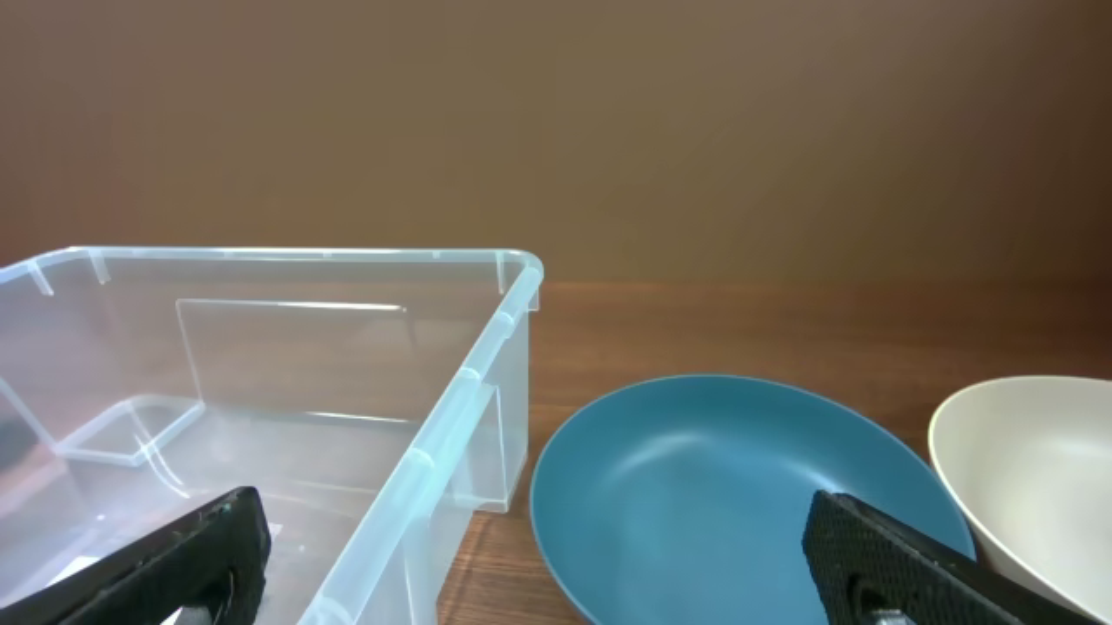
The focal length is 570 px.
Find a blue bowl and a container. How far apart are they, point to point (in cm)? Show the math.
Blue bowl: at (685, 467), depth ≈ 35.7 cm
Container: at (306, 374), depth ≈ 41.8 cm
Offset across the image ≈ 27.2 cm
Depth offset = 41.8 - 35.7 = 6.1 cm
Total distance = sqrt(offset across the image^2 + depth offset^2) = sqrt(27.2^2 + 6.1^2) = 27.9 cm
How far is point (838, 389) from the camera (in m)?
0.426
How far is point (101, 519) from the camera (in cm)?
35.0
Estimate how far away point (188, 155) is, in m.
0.638
